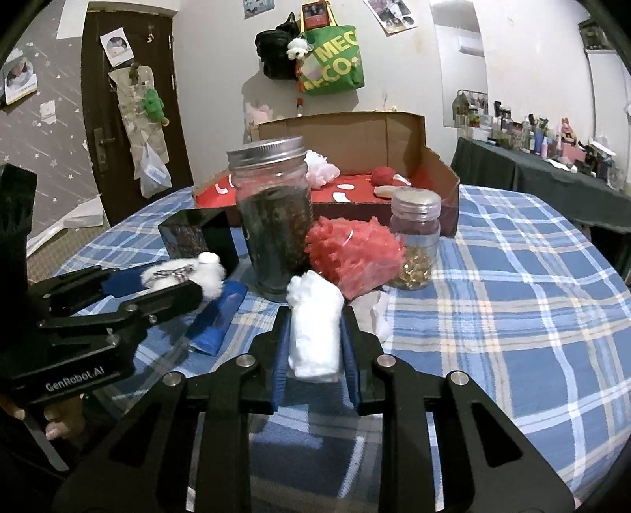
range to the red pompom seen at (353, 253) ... 5.8 inches
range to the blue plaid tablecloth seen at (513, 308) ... 5.9 inches
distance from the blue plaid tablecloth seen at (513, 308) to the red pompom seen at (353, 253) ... 6.0 inches
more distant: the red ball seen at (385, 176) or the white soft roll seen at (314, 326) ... The red ball
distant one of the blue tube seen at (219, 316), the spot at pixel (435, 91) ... The spot at pixel (435, 91)
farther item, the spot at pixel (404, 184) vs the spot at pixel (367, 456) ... The spot at pixel (404, 184)
